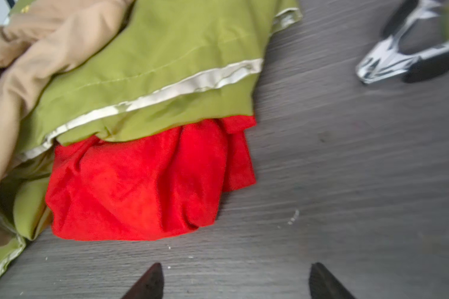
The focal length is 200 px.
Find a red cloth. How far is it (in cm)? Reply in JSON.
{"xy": [147, 182], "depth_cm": 14.7}
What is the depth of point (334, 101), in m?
0.156
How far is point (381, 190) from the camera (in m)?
0.133
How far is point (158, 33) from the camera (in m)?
0.144
